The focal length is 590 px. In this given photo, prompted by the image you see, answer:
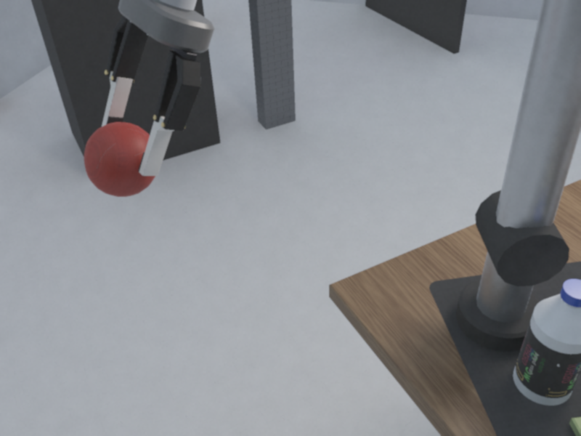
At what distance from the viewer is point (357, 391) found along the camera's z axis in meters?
1.63

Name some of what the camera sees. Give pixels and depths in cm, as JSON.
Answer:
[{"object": "bottle", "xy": [552, 348], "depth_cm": 66.1}]

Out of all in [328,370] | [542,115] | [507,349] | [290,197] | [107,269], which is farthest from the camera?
[290,197]

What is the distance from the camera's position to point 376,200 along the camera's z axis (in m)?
2.29

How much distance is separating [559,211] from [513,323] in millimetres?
318

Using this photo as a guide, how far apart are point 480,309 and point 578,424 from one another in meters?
0.18

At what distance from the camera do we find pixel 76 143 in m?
2.69

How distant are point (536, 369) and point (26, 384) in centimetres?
146.6

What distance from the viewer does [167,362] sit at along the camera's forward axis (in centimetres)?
172.9

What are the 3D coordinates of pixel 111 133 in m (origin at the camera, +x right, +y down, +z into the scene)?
(-0.178, -0.084, 0.592)

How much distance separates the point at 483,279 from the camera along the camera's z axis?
76.9 cm

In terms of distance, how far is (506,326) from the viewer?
77.0 centimetres

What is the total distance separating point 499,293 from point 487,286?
1.8cm

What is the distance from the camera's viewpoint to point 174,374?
5.567 ft

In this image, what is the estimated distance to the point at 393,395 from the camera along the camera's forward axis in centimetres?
161.8

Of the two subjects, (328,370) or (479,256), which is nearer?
(479,256)

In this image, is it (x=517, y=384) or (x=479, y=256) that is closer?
(x=517, y=384)

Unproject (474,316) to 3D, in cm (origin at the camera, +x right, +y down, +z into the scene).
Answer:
(24.3, 13.0, 78.5)
